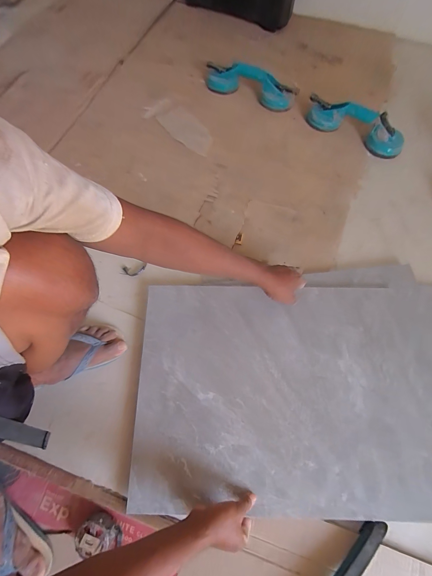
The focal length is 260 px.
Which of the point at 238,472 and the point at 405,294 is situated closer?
the point at 238,472

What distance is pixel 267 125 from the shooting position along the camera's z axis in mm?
958

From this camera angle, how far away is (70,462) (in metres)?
0.489

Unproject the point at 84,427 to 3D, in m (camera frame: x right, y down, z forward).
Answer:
(-0.280, 0.299, 0.515)

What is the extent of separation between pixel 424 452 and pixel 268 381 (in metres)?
0.329

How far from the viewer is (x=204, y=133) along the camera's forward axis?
906 millimetres

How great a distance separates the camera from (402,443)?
0.507 meters

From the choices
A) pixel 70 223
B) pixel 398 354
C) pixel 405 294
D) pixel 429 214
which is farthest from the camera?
pixel 429 214

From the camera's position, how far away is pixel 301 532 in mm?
454

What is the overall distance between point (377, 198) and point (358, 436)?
637 millimetres

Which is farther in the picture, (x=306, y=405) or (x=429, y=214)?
(x=429, y=214)

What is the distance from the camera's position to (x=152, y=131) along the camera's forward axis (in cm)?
92.9

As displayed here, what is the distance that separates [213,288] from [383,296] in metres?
0.406

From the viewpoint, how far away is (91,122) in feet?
3.268

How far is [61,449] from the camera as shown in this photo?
0.494 metres

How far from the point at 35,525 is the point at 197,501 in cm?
30.9

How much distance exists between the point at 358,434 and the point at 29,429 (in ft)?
1.923

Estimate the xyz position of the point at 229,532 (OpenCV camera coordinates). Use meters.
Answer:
(0.021, 0.389, 0.375)

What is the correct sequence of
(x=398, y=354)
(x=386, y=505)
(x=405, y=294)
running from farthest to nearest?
(x=405, y=294) → (x=398, y=354) → (x=386, y=505)

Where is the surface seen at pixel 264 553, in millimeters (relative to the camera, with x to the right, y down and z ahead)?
(89, 492, 437)

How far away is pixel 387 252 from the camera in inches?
28.32

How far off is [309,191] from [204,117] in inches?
17.86

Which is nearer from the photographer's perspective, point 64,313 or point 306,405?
point 64,313
